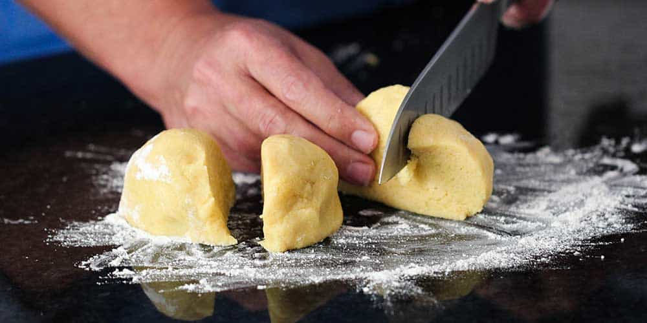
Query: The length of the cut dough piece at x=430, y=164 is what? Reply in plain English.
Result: Around 0.090 m, longest side.
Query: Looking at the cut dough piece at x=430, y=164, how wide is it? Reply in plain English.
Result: 0.059 m or so.
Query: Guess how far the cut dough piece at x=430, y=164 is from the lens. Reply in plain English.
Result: 0.635 m.
